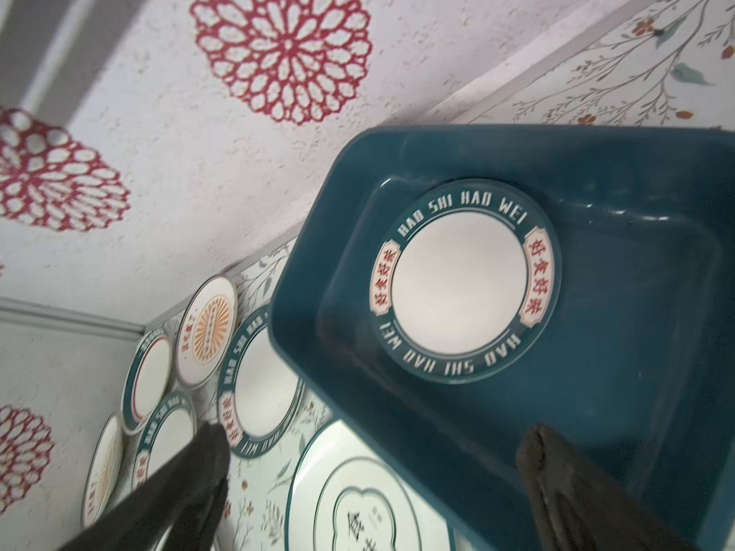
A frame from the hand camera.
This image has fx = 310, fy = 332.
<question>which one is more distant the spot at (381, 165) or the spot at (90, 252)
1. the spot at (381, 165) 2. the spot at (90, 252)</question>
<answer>2. the spot at (90, 252)</answer>
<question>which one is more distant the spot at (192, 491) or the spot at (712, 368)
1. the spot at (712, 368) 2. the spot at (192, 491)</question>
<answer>1. the spot at (712, 368)</answer>
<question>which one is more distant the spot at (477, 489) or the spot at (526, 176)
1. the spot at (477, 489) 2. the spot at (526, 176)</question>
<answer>2. the spot at (526, 176)</answer>
